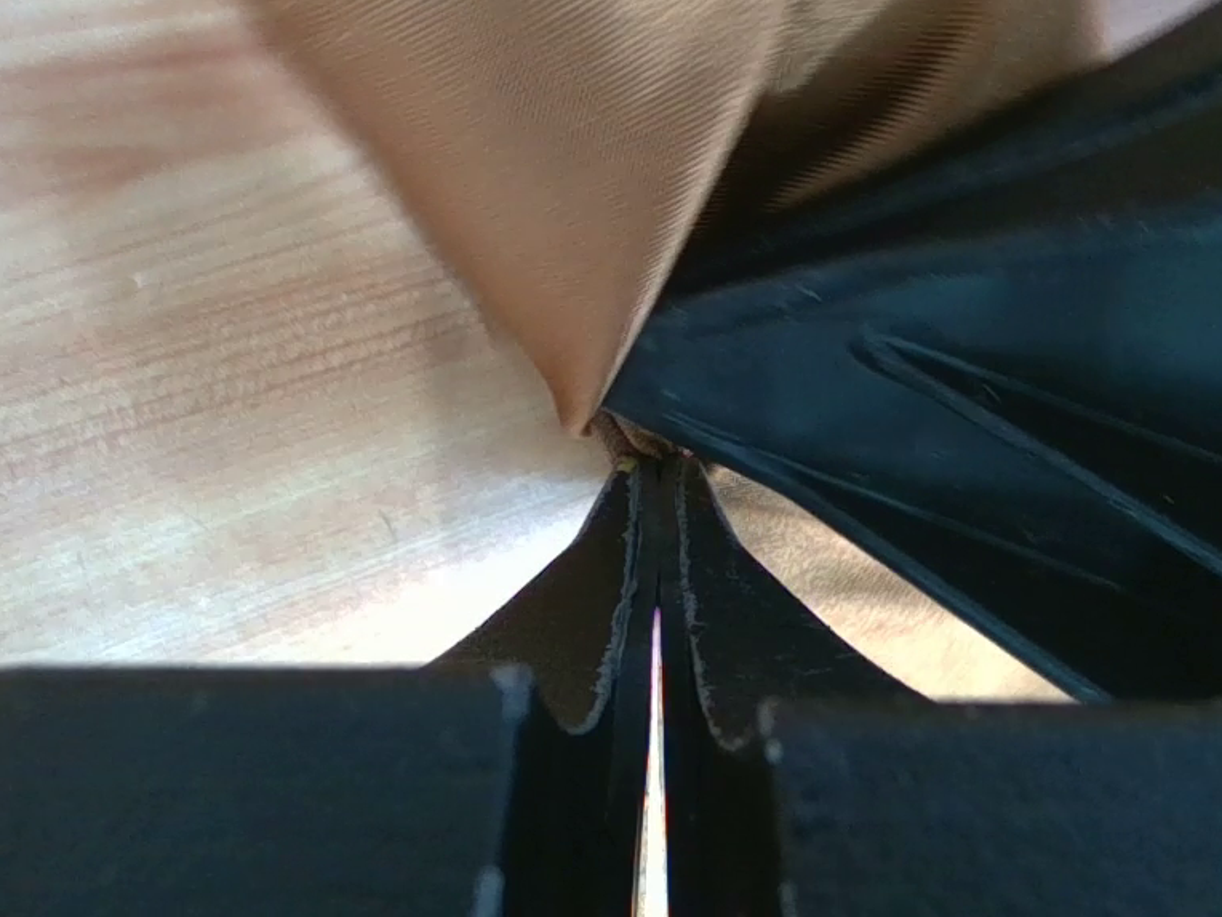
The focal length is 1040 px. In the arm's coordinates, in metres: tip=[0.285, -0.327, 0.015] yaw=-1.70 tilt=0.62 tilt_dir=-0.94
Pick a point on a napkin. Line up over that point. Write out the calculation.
Napkin: pixel (587, 79)
Where the gripper would land: (638, 461)
Error right in the picture ≈ -0.015 m
Error up in the picture ≈ 0.061 m
Picture right, in the arm's axes = (cos(yaw), sin(yaw)) = (cos(-1.70), sin(-1.70)) = (-0.129, -0.992)
Picture up, in the arm's axes = (-sin(yaw), cos(yaw)) = (0.992, -0.129)
Move = error right × picture right + error up × picture up = -0.015 × (-0.129, -0.992) + 0.061 × (0.992, -0.129) = (0.062, 0.007) m
Target = tip + move = (0.285, -0.327) + (0.062, 0.007) = (0.347, -0.320) m
Length of the move = √(0.062² + 0.007²) = 0.062 m
Lined up to begin with (within 0.02 m)? 0.062 ≥ 0.02, so no
